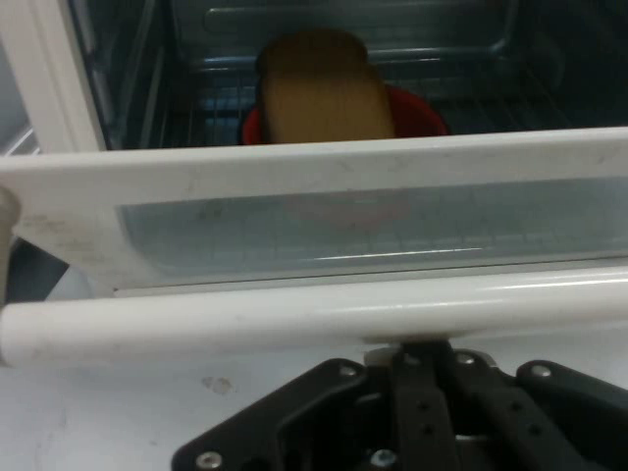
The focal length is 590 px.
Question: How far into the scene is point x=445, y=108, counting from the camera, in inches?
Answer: 24.2 in

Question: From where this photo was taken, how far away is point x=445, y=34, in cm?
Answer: 65.5 cm

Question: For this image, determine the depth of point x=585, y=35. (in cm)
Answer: 51.9 cm

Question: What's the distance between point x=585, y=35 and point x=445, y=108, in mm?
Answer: 144 mm

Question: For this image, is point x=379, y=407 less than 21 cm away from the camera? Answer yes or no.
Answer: yes

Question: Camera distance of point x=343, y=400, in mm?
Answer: 127 mm

